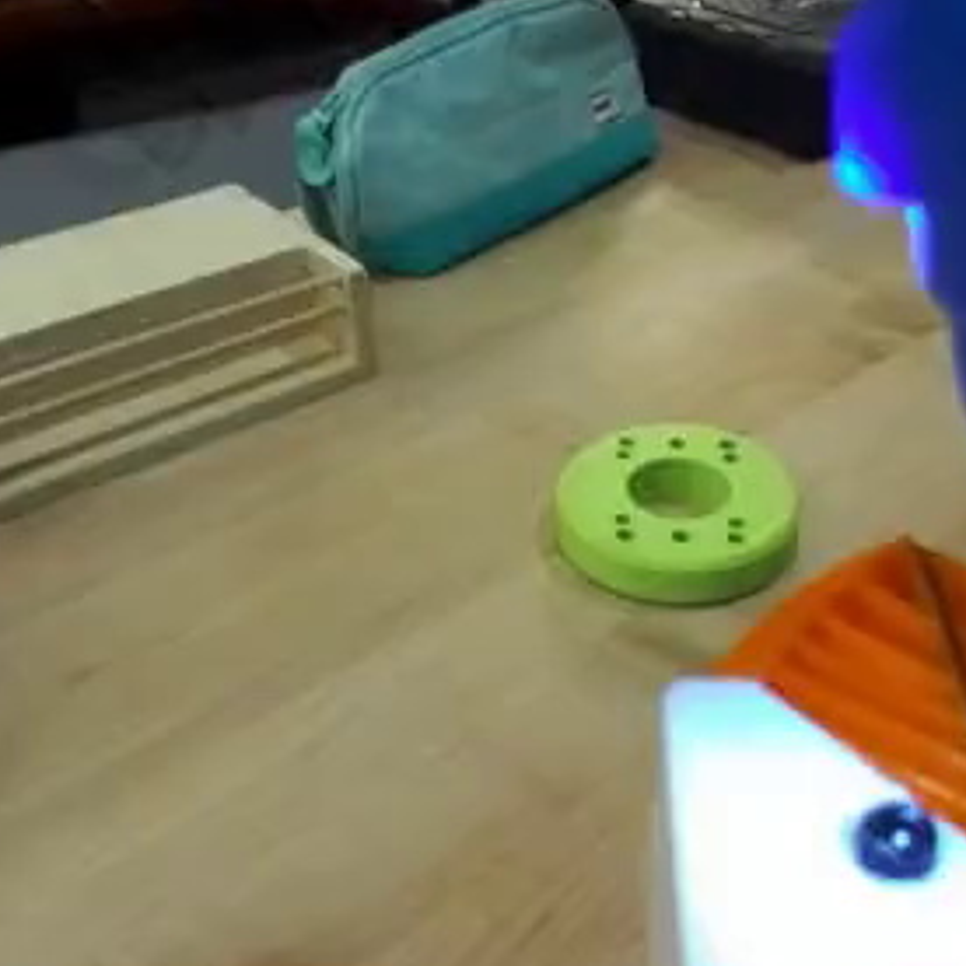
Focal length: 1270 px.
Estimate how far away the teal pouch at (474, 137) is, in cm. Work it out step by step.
True span ≈ 10.4 cm
Edge pixels: (423, 34), (520, 228)
Span in the image = sqrt((520 - 423)^2 + (228 - 34)^2) = 217 px
Distance = focal length * true span / span in the image = 1270 * 10.4 / 217 = 60.9 cm
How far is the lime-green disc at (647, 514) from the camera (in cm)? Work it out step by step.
True span ≈ 8.5 cm
Edge pixels: (554, 514), (796, 514)
Span in the image = 796 - 554 = 242 px
Distance = focal length * true span / span in the image = 1270 * 8.5 / 242 = 44.6 cm
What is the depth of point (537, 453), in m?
0.51
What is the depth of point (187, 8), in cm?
141.5
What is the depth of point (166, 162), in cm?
147.0
